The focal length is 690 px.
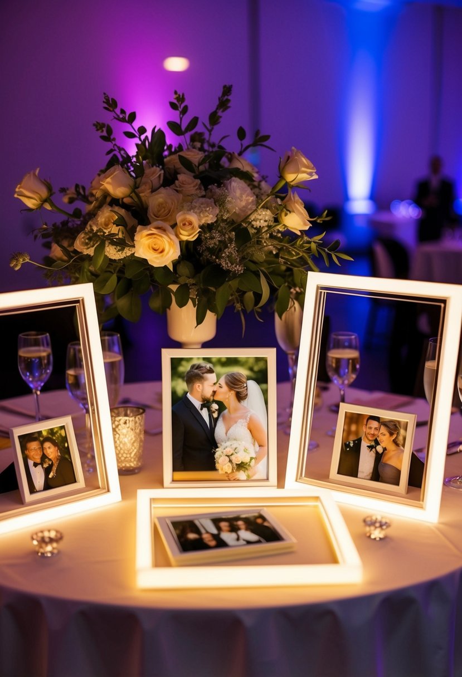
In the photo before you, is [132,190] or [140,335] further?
[140,335]

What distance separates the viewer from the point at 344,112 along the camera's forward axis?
1173cm

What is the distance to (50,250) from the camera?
193 cm

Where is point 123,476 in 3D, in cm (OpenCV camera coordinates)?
(-26, 33, 164)

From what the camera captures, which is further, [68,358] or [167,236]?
[68,358]

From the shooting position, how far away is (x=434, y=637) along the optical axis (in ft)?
4.03

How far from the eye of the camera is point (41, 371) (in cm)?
183

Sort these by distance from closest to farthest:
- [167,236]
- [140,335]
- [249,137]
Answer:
[167,236] < [140,335] < [249,137]

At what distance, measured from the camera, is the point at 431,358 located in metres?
1.58

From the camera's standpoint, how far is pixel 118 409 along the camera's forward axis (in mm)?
1671

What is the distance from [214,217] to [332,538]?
28.2 inches

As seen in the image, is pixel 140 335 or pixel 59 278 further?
pixel 140 335

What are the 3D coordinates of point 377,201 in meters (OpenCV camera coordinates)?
(2.71, -2.55, 12.79)

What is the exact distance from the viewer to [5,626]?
1.19 meters

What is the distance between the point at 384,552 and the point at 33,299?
853 millimetres

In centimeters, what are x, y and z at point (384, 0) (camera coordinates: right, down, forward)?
(257, -568, 1155)

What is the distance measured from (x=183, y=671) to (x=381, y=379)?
183 inches

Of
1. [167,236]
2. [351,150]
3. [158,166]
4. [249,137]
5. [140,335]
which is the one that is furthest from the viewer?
[351,150]

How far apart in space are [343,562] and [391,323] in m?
6.25

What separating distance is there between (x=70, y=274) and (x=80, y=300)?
304mm

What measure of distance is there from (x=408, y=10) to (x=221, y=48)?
431cm

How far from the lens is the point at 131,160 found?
168 centimetres

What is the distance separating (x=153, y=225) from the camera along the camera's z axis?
56.4 inches
